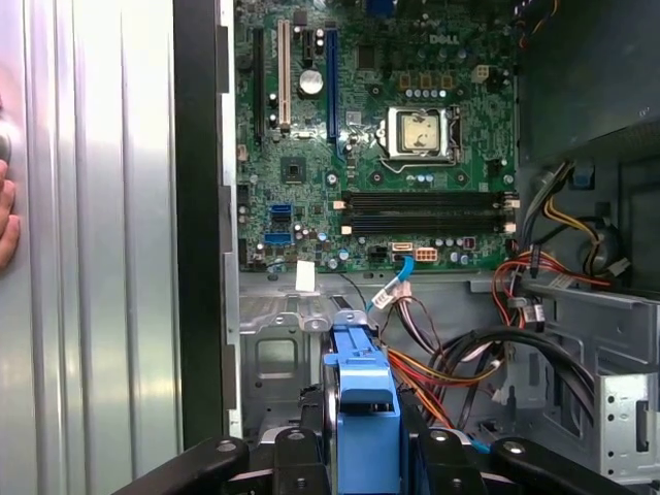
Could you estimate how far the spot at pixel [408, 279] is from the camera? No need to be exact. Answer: The spot at pixel [408, 279] sits about 37 centimeters away.
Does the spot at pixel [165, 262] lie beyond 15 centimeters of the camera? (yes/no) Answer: Yes
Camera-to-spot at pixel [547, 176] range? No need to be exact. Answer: Looks like 37 centimeters.
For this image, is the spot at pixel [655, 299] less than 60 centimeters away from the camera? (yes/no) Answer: Yes
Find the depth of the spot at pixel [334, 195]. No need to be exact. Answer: 35 centimeters or so.
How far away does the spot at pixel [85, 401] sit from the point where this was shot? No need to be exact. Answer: About 35 centimeters from the camera.
